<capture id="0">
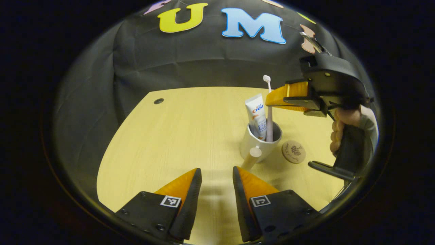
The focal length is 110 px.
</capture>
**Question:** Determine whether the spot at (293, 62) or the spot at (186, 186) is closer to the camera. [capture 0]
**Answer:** spot at (186, 186)

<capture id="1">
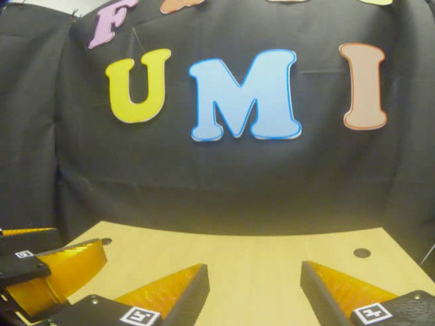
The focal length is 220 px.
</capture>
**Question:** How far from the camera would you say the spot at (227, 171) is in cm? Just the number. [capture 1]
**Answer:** 67.9

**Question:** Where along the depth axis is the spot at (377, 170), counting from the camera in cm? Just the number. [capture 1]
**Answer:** 53.6

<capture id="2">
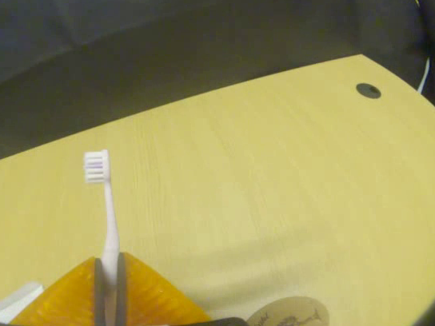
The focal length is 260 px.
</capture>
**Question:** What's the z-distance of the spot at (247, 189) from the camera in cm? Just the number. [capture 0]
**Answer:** 8.3

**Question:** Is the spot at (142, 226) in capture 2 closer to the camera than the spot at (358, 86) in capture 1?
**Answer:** yes

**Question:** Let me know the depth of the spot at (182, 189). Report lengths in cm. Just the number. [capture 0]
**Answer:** 8.2

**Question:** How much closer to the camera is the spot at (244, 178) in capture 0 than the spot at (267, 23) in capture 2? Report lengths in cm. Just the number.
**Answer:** 33.5

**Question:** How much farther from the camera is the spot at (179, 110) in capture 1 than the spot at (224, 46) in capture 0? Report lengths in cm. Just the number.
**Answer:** 27.1

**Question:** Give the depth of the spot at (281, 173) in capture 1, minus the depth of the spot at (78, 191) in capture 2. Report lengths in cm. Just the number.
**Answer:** 26.1

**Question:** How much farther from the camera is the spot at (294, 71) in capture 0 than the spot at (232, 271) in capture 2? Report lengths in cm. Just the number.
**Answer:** 23.6

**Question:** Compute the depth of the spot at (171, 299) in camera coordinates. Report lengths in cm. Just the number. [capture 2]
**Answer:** 9.9

